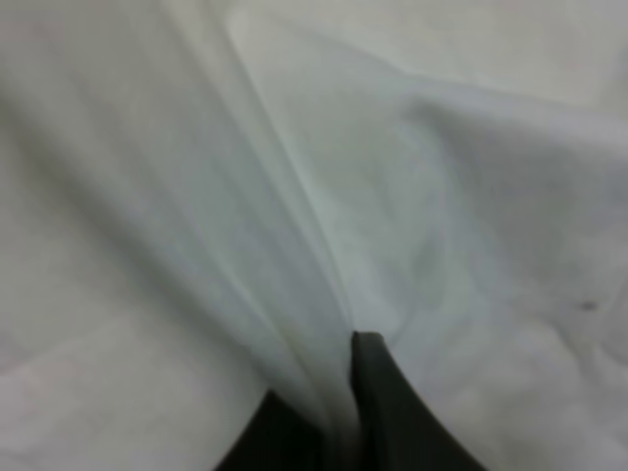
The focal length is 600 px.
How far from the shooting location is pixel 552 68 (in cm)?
19.2

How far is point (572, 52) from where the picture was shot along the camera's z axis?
193 millimetres

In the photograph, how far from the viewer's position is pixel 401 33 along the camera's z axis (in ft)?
0.562

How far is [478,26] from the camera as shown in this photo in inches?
7.07

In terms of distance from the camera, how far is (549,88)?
19.3 centimetres

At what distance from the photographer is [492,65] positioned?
7.24 inches

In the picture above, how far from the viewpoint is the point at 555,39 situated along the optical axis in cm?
19.0

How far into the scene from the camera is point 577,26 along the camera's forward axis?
19.2 centimetres

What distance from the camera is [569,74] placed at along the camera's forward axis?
19.5cm
